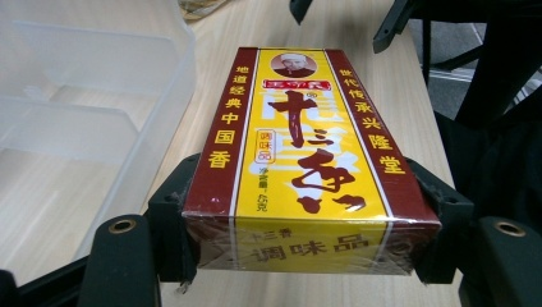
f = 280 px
Camera-to-box at (301,159) range? I need it in centimeters.
Maybe 8.1 cm.
Say which is nearer to the lens: the point at (340,230) or the point at (180,127).
Going with the point at (340,230).
Quick one: depth of the container at (78,96)? I need it in centimeters.
About 25.0 cm.
How far is the point at (51,266) from me, looking through this camera? I need it in centimeters.
Its depth is about 16.4 cm.
